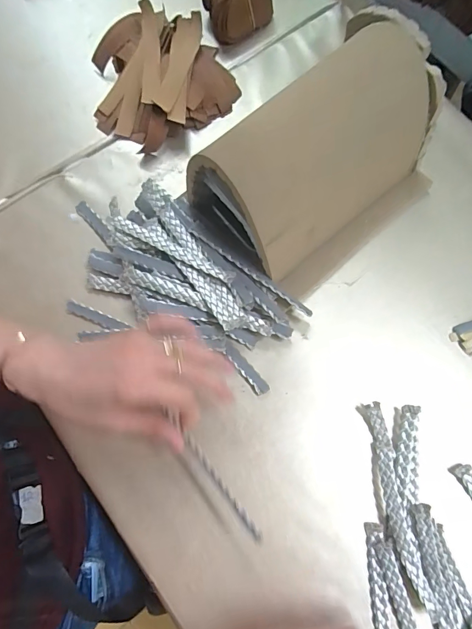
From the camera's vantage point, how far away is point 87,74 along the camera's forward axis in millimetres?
459

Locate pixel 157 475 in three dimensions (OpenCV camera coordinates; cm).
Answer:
(-6.8, 14.2, 31.3)

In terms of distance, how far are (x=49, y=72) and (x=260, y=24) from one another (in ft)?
0.821

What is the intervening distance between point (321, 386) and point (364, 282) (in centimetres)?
11.1

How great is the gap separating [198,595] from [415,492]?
0.652 ft

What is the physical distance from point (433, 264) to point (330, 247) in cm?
10.4

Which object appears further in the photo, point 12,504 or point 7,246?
point 7,246

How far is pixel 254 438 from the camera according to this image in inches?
12.69

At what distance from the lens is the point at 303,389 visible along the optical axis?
13.22 inches

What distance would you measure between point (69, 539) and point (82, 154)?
0.392m

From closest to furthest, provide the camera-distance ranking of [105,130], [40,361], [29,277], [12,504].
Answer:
[40,361] → [12,504] → [29,277] → [105,130]

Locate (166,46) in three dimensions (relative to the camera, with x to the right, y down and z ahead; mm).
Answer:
(-70, -270, 414)

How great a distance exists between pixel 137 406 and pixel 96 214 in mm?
220

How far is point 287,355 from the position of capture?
34.8 cm

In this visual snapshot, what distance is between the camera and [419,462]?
0.307 m

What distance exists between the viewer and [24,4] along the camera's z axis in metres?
0.489

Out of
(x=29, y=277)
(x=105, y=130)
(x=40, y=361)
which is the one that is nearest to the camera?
(x=40, y=361)

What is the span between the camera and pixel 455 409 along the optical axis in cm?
32.6

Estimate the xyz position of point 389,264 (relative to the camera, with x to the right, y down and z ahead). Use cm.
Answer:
(15.1, -4.6, 37.1)

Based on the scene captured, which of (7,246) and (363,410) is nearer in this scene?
(363,410)

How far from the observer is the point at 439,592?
0.273m

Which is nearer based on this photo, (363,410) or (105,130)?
(363,410)

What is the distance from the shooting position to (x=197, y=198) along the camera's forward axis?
362 mm
